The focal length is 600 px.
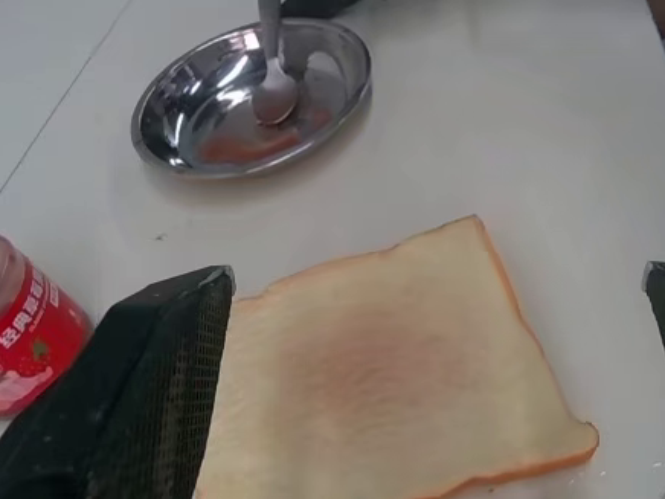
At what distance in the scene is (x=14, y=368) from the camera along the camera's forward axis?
0.796 feet

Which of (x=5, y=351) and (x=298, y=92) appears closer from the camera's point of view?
(x=5, y=351)

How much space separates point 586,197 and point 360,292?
0.107 meters

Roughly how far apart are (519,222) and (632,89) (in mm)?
104

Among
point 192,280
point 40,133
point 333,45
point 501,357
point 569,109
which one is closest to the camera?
point 192,280

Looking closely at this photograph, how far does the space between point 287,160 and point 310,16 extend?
0.132 m

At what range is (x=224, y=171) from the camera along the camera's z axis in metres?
0.306

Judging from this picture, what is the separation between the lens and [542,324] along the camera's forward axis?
0.224 m

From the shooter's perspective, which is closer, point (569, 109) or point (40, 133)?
point (569, 109)

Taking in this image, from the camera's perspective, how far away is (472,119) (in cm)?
30.5

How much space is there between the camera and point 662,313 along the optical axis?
92mm

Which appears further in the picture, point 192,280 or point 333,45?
point 333,45

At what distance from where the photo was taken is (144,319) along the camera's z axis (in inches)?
2.94

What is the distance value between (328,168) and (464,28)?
13.2cm

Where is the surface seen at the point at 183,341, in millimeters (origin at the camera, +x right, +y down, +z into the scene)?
(-19, 12, 79)

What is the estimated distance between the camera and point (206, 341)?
8.8 cm

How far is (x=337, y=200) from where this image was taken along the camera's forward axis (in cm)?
29.6

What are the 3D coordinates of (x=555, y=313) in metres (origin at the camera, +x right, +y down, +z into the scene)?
(0.085, 0.025, 0.225)

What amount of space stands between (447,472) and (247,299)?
0.110 metres

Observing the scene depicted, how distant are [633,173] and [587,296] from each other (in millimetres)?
70

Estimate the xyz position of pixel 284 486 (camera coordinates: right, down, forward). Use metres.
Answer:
(-0.016, 0.079, 0.204)

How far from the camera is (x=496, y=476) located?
0.188 m

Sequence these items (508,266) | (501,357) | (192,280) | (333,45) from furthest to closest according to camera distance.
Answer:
(333,45) > (508,266) > (501,357) > (192,280)
